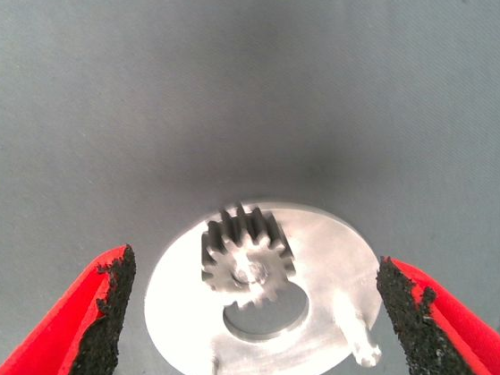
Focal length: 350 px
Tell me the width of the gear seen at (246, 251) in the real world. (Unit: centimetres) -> 3.7 cm.
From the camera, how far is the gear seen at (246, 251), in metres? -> 0.141 m.
